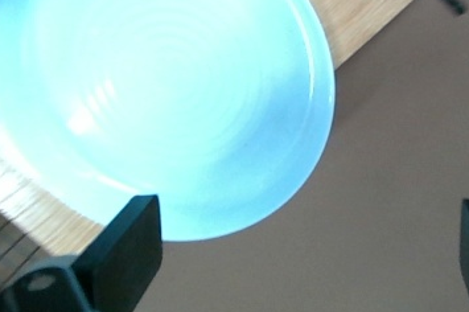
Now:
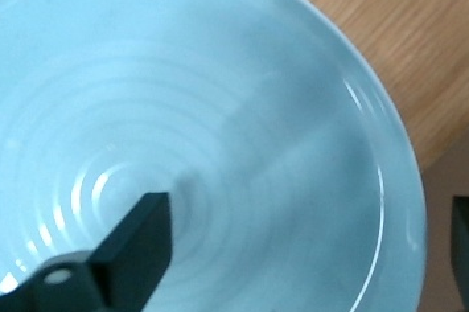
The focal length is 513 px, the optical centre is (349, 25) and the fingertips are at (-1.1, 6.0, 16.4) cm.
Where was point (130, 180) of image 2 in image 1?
[163, 58]
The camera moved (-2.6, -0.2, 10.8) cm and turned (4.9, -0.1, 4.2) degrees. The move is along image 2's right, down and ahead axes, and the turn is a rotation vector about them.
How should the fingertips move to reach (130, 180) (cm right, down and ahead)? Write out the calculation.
Same point in image 1: (163, 58)
Lens distortion: small
With the camera's turn undone = (163, 58) rotated by (-4.9, 0.1, -4.2) degrees = (167, 116)
Disparity in y = 116 - 180 = -64 px
Pixels from centre = 116 - 25 = 91 px
Depth = (focal length * move down - pixels from centre * move ahead) / disparity = (513 * (-0.2) - 91 * 10.8) / (-64) = (-102.6 - 982.8) / (-64) = -1085.4 / (-64) = 17.0 cm
Right of the camera = (x - centre x) * depth / focal length = (130 - 349) * 17.0 / 513 = -7.3 cm
Down from the camera = (y - centre y) * depth / focal length = (180 - 25) * 17.0 / 513 = 5.1 cm
From the fingertips = (right, down, depth) - fingertips = (-7.3, 5.1, 17.0) - (-1.1, 6.0, 16.4) = (-6.2, -0.9, 0.6) cm
Between the fingers? no
